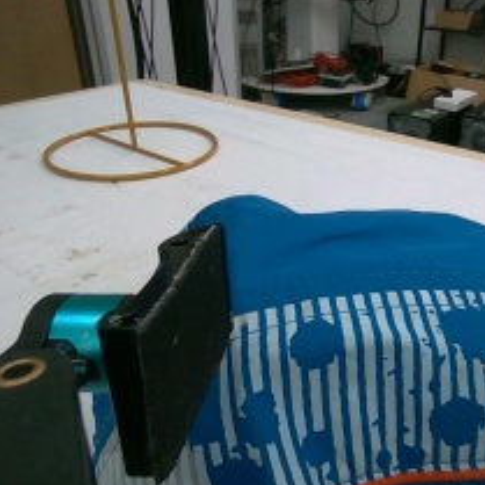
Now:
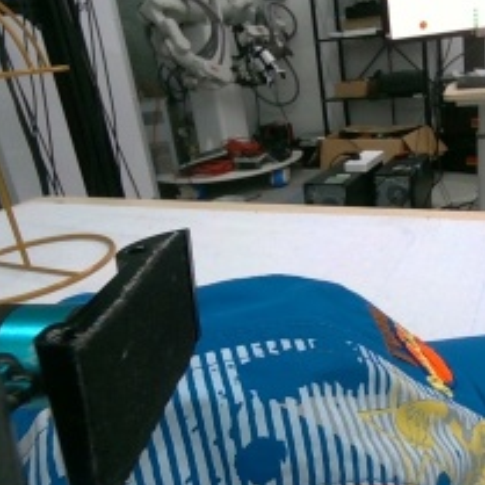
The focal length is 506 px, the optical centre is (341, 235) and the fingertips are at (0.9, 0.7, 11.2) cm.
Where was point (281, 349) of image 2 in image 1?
[481, 303]
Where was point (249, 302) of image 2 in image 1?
[434, 241]
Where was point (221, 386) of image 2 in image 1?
[423, 332]
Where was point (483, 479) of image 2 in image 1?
out of view
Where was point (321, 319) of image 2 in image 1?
out of view
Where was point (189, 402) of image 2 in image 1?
[391, 343]
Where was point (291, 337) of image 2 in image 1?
out of view
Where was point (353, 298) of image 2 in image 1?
out of view
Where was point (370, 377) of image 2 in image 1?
out of view
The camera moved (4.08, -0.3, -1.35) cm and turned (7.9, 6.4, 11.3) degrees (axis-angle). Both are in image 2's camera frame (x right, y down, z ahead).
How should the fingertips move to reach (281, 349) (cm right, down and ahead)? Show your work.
In image 1: (481, 303)
Lens distortion: small
Without the rotation = (481, 303) rotated by (-7.9, -6.4, -11.3) degrees = (442, 349)
Disparity in x = 442 - 281 = 161 px
Pixels from centre = 442 - 341 = 101 px
Depth = (focal length * move right - pixels from centre * move ahead) / disparity = (506 * 4.08 - 101 * (-1.35)) / 161 = (2064.48 - (-136.35)) / 161 = 2200.83 / 161 = 13.7 cm
Right of the camera = (x - centre x) * depth / focal length = (281 - 341) * 13.7 / 506 = -1.6 cm
Down from the camera = (y - centre y) * depth / focal length = (349 - 235) * 13.7 / 506 = 3.1 cm
From the fingertips = (right, down, depth) - fingertips = (-1.6, 3.1, 13.7) - (0.9, 0.7, 11.2) = (-2.5, 2.4, 2.5) cm
If I closed now, would that point be between the fingertips? no
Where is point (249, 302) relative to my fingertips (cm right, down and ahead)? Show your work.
In image 1: (434, 241)
Lens distortion: small
Without the rotation = (434, 241) rotated by (-7.9, -6.4, -11.3) degrees = (384, 298)
Disparity in x = 384 - 249 = 135 px
Pixels from centre = 384 - 341 = 43 px
Depth = (focal length * move right - pixels from centre * move ahead) / disparity = (506 * 4.08 - 43 * (-1.35)) / 135 = (2064.48 - (-58.05)) / 135 = 2122.53 / 135 = 15.7 cm
Right of the camera = (x - centre x) * depth / focal length = (249 - 341) * 15.7 / 506 = -2.9 cm
Down from the camera = (y - centre y) * depth / focal length = (302 - 235) * 15.7 / 506 = 2.1 cm
From the fingertips = (right, down, depth) - fingertips = (-2.9, 2.1, 15.7) - (0.9, 0.7, 11.2) = (-3.8, 1.4, 4.5) cm
If I closed now, would that point be between the fingertips? no
